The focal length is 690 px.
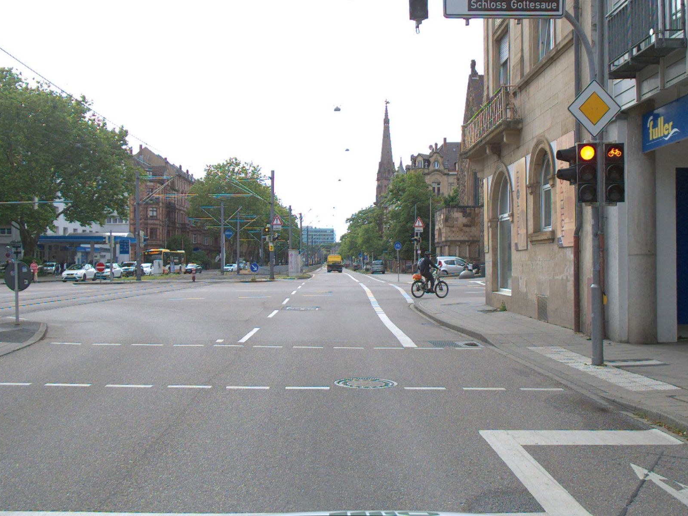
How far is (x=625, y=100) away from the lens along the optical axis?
12.1 m

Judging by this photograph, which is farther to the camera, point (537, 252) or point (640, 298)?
point (537, 252)

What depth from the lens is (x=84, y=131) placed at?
7721 cm

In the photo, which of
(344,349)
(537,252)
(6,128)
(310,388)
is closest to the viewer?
(310,388)

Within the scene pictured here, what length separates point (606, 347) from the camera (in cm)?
1178

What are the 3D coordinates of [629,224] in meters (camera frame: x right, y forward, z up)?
(5.06, 12.29, 0.57)

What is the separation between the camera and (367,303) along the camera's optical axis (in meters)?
25.3

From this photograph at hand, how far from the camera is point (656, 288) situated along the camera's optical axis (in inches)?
475

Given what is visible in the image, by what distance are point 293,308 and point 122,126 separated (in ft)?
211

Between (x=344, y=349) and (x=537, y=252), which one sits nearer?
(x=344, y=349)

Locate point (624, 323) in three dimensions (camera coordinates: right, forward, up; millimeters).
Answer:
(4973, 12294, -1107)

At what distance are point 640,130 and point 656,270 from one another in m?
2.35

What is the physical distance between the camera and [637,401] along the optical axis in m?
7.17

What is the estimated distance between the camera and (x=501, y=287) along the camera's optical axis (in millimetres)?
20980

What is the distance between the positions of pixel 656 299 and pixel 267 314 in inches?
417

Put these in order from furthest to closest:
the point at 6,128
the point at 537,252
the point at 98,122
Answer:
the point at 98,122 → the point at 6,128 → the point at 537,252

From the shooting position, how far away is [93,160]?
73232mm

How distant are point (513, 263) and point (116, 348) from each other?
11.0 metres

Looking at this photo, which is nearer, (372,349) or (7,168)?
(372,349)

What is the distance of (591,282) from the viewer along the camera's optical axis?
13068 mm

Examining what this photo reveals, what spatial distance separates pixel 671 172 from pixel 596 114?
318 centimetres

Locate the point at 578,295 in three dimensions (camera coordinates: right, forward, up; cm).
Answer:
(458, 1352, -70)

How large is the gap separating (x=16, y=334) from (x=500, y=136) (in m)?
12.7
